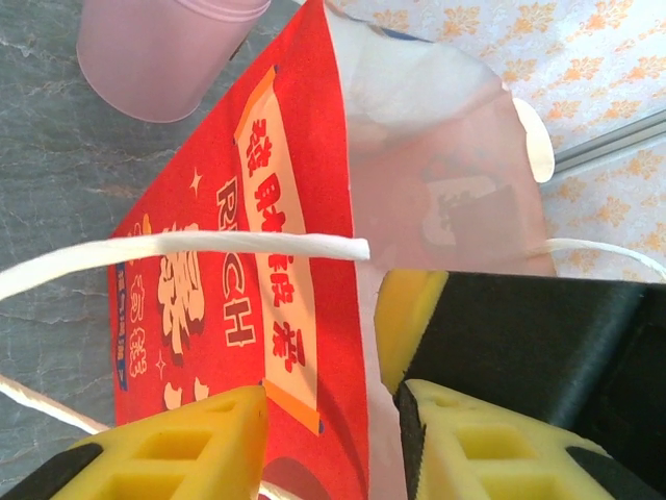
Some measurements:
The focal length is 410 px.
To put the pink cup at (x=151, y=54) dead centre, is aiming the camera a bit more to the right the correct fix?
no
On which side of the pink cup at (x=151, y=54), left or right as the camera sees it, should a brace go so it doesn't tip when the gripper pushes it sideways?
left
